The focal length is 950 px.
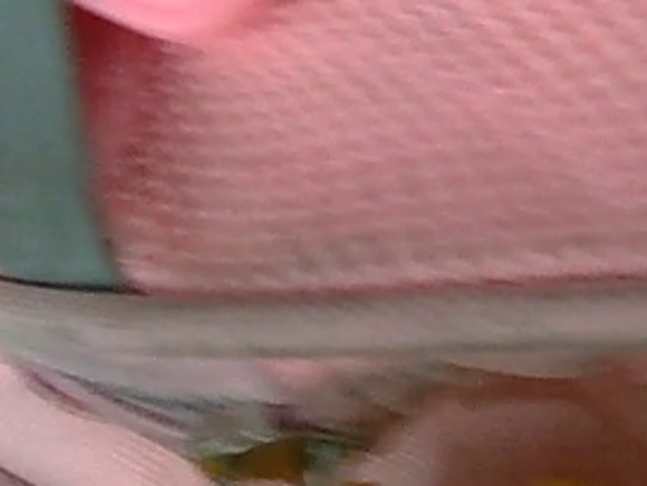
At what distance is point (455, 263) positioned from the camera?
73 millimetres

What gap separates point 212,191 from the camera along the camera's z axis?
0.080 metres

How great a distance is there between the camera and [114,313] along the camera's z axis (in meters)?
0.083

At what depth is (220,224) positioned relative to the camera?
0.261 feet

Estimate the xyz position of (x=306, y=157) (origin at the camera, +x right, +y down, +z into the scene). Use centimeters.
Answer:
(-0.1, -0.7, 7.6)

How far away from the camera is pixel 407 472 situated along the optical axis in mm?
96

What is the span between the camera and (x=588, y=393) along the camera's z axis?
0.284ft

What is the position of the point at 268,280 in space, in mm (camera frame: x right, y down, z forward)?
(-4, 3, 78)

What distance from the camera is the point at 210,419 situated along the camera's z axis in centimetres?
9.0

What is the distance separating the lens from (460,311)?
0.237 feet

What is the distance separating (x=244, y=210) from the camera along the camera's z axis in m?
0.079

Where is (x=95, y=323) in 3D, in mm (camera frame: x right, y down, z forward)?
(-19, 7, 83)
